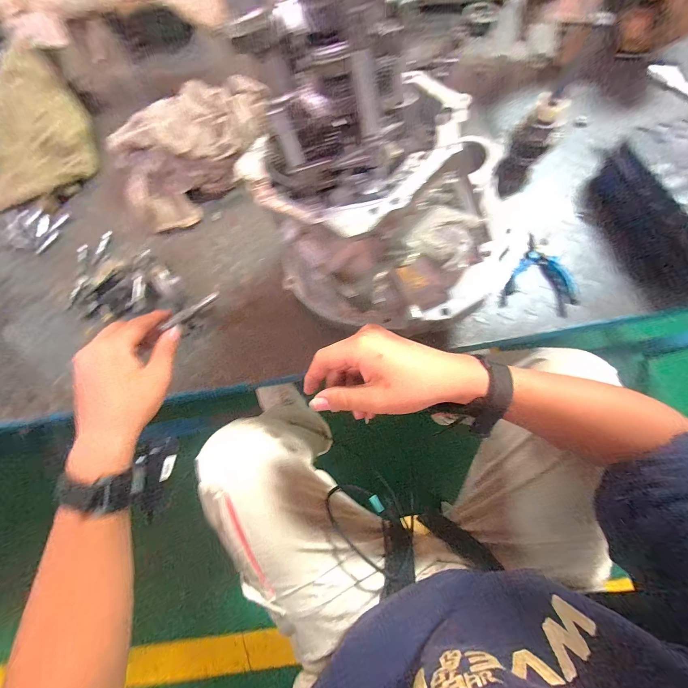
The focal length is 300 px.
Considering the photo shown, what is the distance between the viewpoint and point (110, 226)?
0.549 m

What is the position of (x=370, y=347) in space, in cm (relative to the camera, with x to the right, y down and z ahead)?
(2.3, 0.3, 25.8)

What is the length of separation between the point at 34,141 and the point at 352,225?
0.640 metres

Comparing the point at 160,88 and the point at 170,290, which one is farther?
the point at 160,88

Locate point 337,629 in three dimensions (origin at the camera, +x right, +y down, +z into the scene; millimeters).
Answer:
(-8, 352, 371)

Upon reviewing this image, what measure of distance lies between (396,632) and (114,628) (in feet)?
0.872

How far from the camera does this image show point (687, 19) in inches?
19.99

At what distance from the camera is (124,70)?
684 millimetres

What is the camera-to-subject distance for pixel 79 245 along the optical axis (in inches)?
20.86

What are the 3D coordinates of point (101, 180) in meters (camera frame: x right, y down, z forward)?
(-0.460, -0.310, 0.570)

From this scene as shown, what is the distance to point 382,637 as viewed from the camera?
30.1 centimetres

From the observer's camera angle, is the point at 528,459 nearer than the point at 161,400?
No

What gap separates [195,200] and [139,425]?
42.8 cm

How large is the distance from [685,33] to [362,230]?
762 millimetres

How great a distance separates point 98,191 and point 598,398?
0.827 meters

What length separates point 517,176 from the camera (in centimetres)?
54.7

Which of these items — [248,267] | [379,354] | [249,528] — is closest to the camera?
[379,354]

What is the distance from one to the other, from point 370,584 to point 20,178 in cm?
88.2

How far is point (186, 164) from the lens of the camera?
516mm

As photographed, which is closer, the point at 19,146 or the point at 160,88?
the point at 19,146

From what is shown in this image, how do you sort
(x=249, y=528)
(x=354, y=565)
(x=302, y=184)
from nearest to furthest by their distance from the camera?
1. (x=302, y=184)
2. (x=249, y=528)
3. (x=354, y=565)

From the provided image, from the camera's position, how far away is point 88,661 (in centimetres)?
24.9

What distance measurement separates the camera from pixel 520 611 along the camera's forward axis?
0.922 feet
